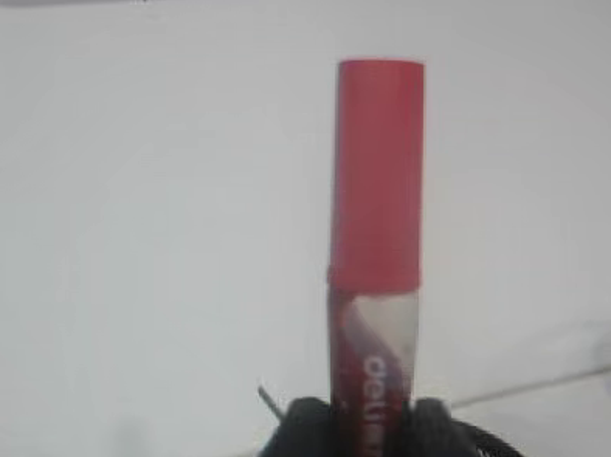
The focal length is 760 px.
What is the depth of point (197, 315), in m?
0.45
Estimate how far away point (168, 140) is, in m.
0.60
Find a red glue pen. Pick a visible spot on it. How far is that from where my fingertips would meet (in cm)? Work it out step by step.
Where the fingertips would meet: at (367, 452), depth ≈ 12.0 cm
Red glue pen: at (374, 273), depth ≈ 10.5 cm
Ahead = object depth - fingertip depth = 10.5 - 12.0 = -1.5 cm
Right of the fingertips ≈ 0.1 cm
Down from the fingertips ≈ -2.9 cm
Straight-line distance = sqrt(ahead^2 + right^2 + down^2) = sqrt((-1.5)^2 + 0.1^2 + (-2.9)^2) = 3.3 cm
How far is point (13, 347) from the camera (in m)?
0.42
